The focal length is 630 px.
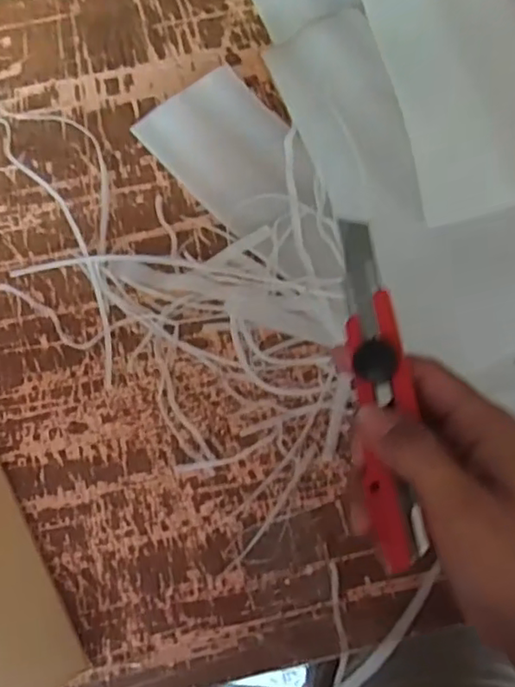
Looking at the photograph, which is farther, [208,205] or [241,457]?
[208,205]

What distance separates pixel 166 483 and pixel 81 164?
0.885ft

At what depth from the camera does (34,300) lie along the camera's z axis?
17.61 inches

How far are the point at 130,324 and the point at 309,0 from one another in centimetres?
34.5

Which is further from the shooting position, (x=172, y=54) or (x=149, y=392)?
(x=172, y=54)

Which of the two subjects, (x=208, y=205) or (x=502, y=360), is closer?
(x=502, y=360)

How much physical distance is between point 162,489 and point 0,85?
38.9 cm

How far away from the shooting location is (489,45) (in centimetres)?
40.4

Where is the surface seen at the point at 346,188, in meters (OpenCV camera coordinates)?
(0.061, -0.106, 0.439)

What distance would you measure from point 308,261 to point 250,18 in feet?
0.921

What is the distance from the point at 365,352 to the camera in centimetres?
32.0

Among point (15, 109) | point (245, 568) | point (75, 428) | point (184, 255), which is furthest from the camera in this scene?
point (15, 109)

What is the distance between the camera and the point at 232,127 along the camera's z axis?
0.488 m

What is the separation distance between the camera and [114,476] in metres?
0.392

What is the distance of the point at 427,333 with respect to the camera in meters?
0.409

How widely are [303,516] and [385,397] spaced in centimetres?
11.1

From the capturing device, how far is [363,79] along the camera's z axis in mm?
485

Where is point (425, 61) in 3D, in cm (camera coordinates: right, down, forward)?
(10.6, -17.7, 40.7)

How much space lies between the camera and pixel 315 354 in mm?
423

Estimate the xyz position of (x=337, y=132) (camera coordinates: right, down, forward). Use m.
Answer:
(0.058, -0.153, 0.465)

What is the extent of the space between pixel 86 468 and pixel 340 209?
0.788ft

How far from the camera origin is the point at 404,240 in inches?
16.10

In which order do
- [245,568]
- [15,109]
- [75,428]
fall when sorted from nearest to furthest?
[245,568]
[75,428]
[15,109]
